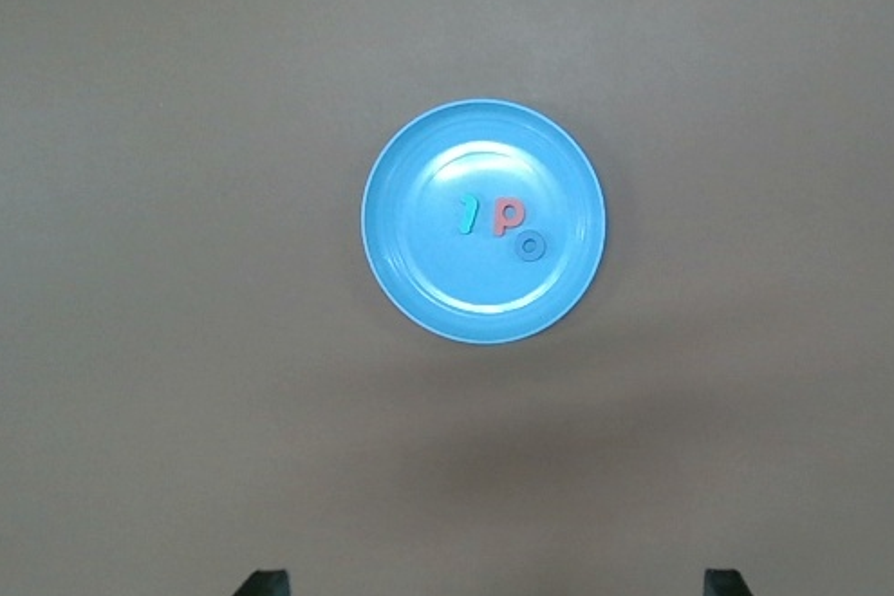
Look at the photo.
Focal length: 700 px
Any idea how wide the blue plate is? 7.7 inches
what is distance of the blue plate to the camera 22.9 inches
